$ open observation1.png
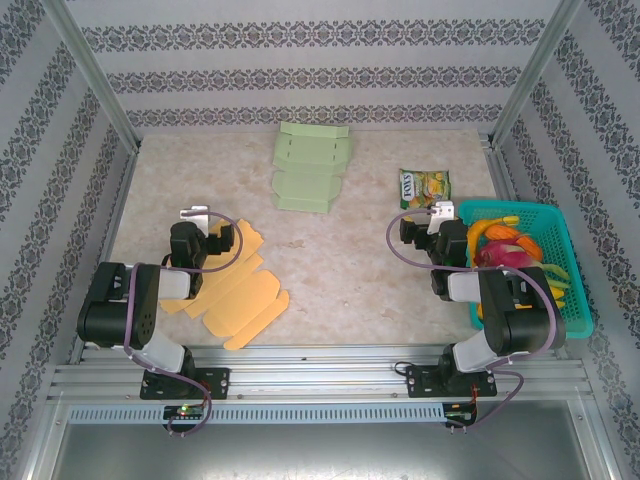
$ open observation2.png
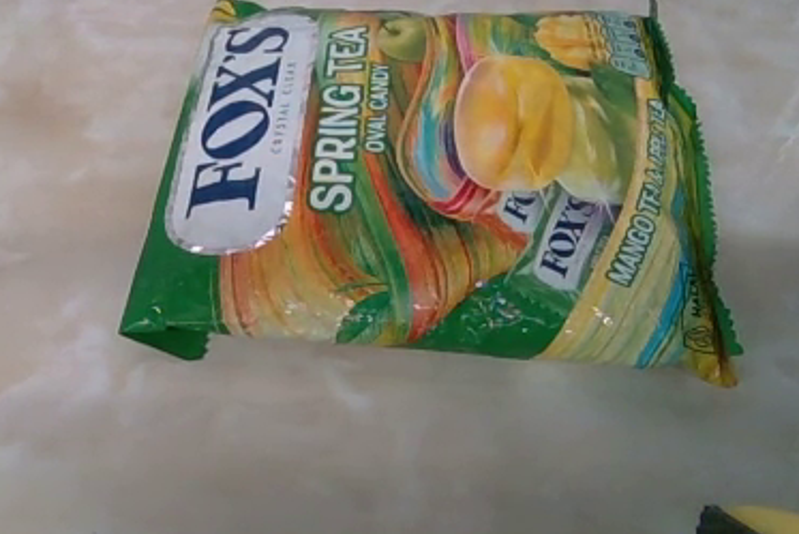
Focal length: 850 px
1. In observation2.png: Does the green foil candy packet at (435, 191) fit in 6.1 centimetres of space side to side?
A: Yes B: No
B: No
